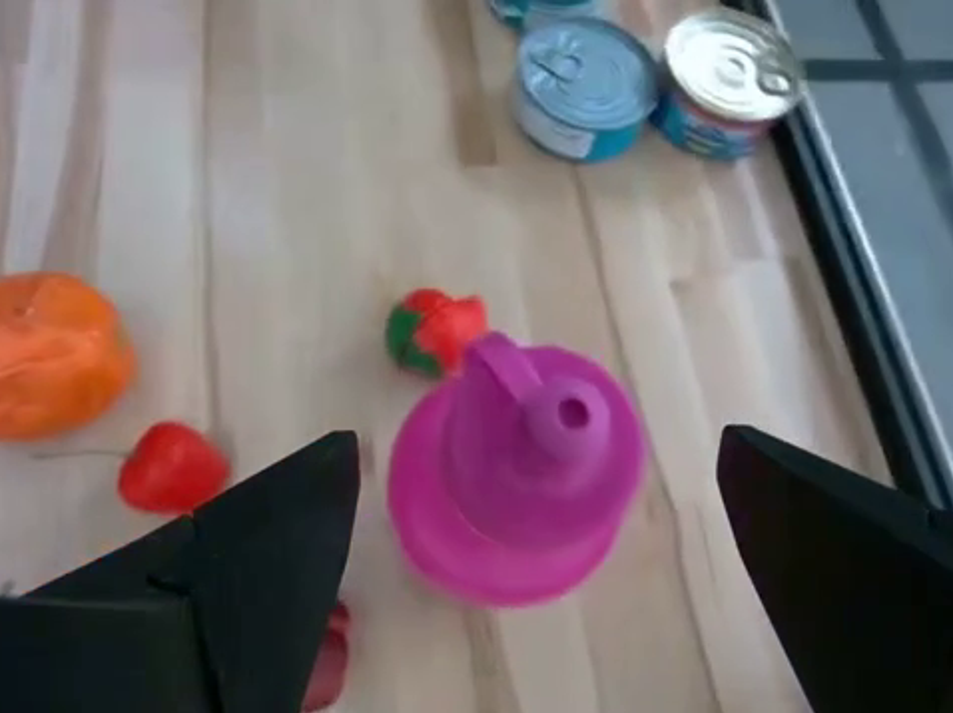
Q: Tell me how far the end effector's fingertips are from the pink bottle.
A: 2.9 cm
